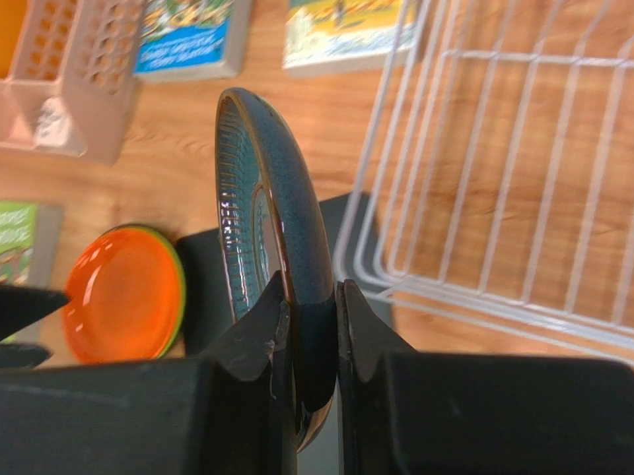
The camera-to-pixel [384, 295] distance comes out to 36.7 centimeters.
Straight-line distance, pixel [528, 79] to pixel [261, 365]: 37.0 centimeters.
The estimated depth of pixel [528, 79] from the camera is 35.3 centimeters.
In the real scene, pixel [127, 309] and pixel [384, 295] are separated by 27.6 centimeters, point to point.
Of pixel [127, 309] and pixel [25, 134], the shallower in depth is pixel [127, 309].
